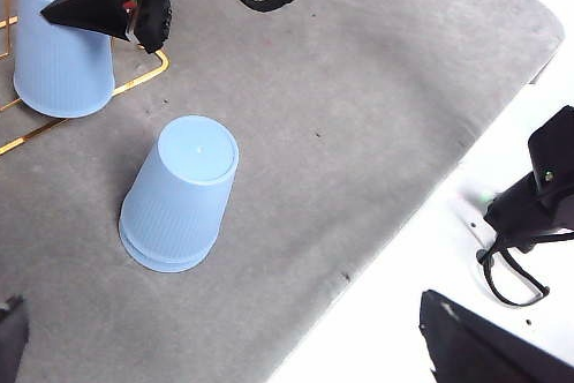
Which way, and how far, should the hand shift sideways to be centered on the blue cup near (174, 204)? left 4 centimeters
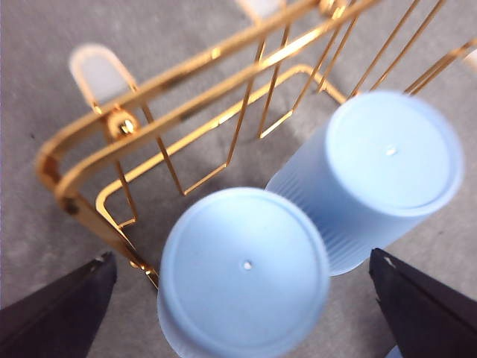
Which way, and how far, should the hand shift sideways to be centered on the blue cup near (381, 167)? right 5 centimeters
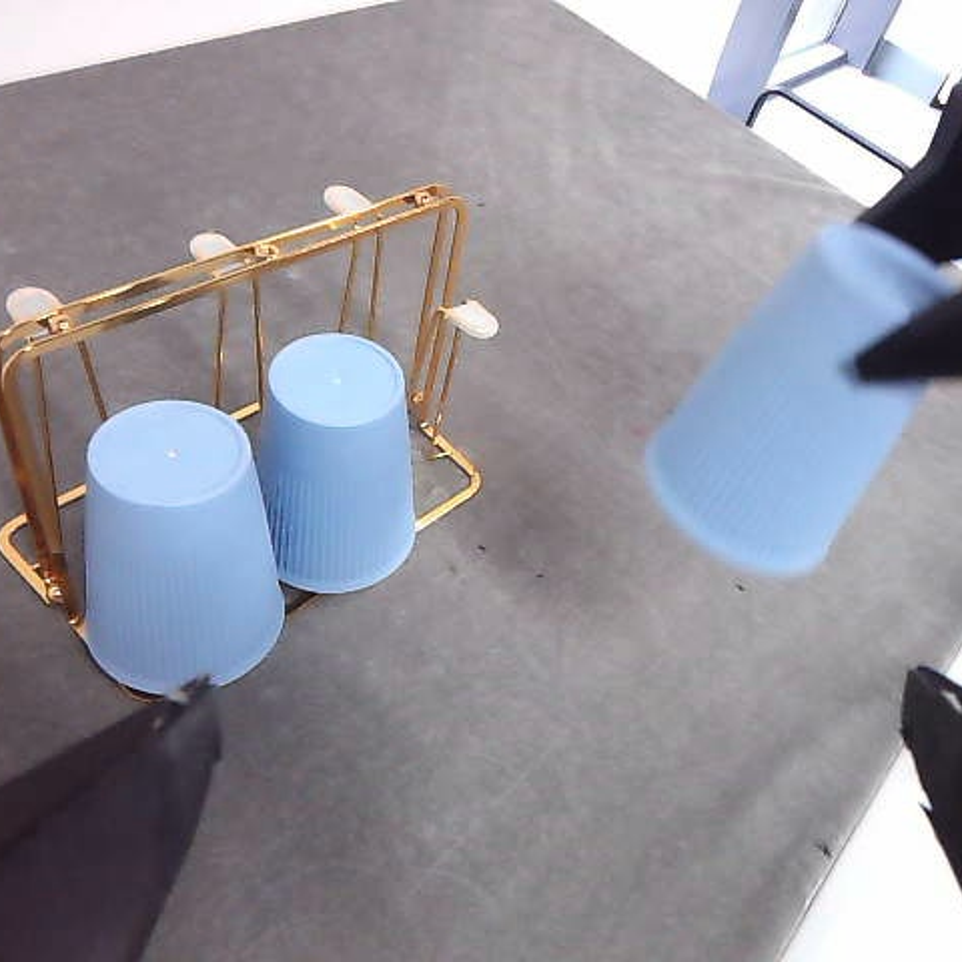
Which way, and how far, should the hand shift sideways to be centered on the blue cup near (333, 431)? left 10 centimeters
